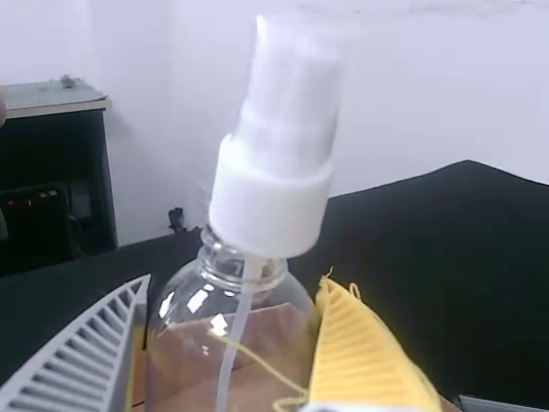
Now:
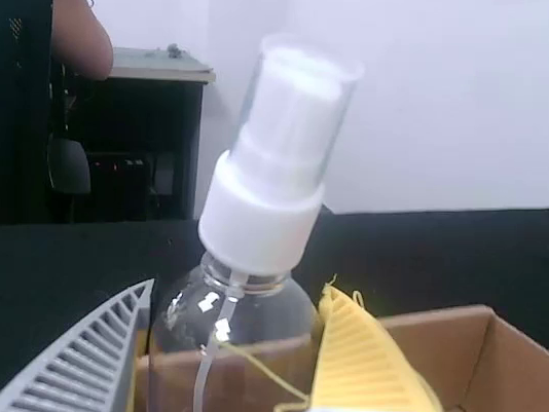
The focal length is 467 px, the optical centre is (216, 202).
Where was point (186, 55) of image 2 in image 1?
[81, 84]
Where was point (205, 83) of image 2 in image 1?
[103, 110]
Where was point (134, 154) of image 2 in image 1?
[46, 186]
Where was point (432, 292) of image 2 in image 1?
hidden
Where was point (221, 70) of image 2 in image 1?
[115, 96]
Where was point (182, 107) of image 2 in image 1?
[86, 134]
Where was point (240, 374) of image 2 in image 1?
moved
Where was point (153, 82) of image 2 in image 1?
[53, 115]
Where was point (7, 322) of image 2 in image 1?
out of view
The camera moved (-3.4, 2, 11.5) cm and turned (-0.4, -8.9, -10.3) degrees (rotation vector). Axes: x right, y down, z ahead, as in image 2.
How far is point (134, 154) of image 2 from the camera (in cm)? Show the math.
In image 1: (46, 186)
Lens distortion: small
With the camera's turn undone = (46, 186) rotated by (0.4, 8.9, 10.3) degrees = (129, 161)
Parallax in y = 161 - 154 = 7 px, too small to triangulate
Estimated depth: about 169.0 cm
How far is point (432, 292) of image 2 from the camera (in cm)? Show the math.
In image 1: hidden, so can't triangulate
Estimated depth: about 34.8 cm
